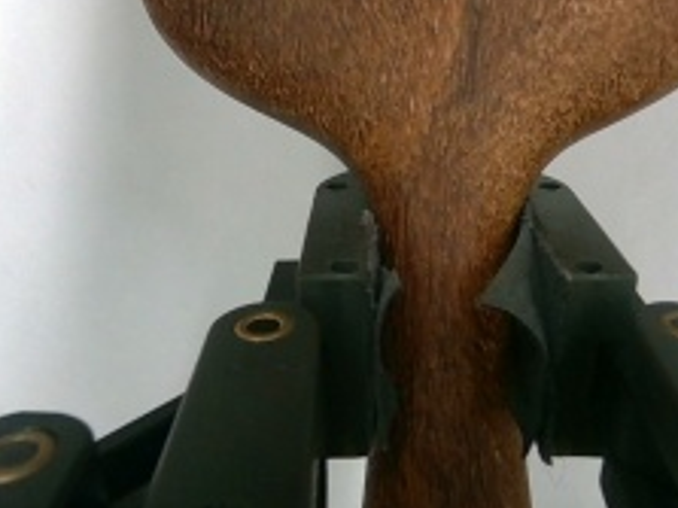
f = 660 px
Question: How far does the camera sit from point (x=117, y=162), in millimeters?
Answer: About 167 millimeters

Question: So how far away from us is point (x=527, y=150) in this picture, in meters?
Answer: About 0.094 meters

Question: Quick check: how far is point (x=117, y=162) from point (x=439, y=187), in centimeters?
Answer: About 10.1 centimeters

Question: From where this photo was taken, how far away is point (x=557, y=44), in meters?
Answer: About 0.092 meters

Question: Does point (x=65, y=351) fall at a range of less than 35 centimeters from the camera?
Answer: Yes

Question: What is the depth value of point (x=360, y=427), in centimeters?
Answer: About 8.2 centimeters

